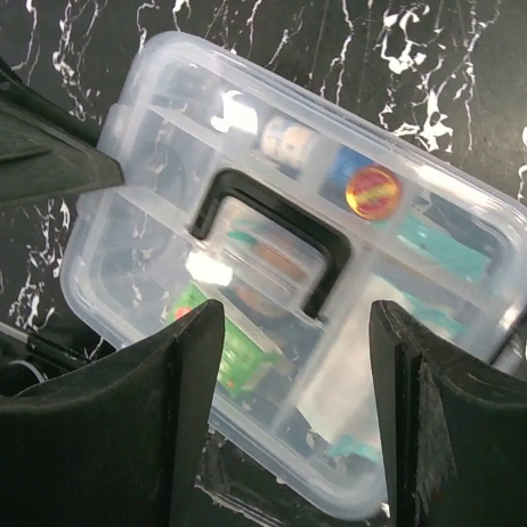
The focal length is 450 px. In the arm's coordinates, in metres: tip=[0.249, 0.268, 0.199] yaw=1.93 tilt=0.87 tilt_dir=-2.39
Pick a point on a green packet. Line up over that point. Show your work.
Green packet: pixel (246, 362)
Where the gripper would land: (351, 283)
Gap right in the picture ~ -0.055 m
Gap up in the picture ~ -0.044 m
Picture right, in the arm's axes = (cos(yaw), sin(yaw)) = (cos(1.93), sin(1.93)) = (-0.352, 0.936)
Picture up, in the arm's axes = (-sin(yaw), cos(yaw)) = (-0.936, -0.352)
Move = gap right * picture right + gap up * picture up = -0.055 * (-0.352, 0.936) + (-0.044) * (-0.936, -0.352) = (0.061, -0.036) m
Goal = tip + move = (0.249, 0.268) + (0.061, -0.036) = (0.310, 0.232) m
Distance to move = sqrt(0.061**2 + (-0.036)**2) = 0.071 m
Lined up to begin with (within 0.02 m)? 0.071 >= 0.02, so no
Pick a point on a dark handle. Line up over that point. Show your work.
Dark handle: pixel (232, 184)
Where the gripper would land: (351, 283)
Gap right in the picture ~ -0.057 m
Gap up in the picture ~ 0.045 m
Picture right, in the arm's axes = (cos(yaw), sin(yaw)) = (cos(1.93), sin(1.93)) = (-0.352, 0.936)
Picture up, in the arm's axes = (-sin(yaw), cos(yaw)) = (-0.936, -0.352)
Move = gap right * picture right + gap up * picture up = -0.057 * (-0.352, 0.936) + 0.045 * (-0.936, -0.352) = (-0.022, -0.069) m
Goal = tip + move = (0.249, 0.268) + (-0.022, -0.069) = (0.227, 0.199) m
Distance to move = sqrt((-0.022)**2 + (-0.069)**2) = 0.072 m
Lined up to begin with (within 0.02 m)? 0.072 >= 0.02, so no
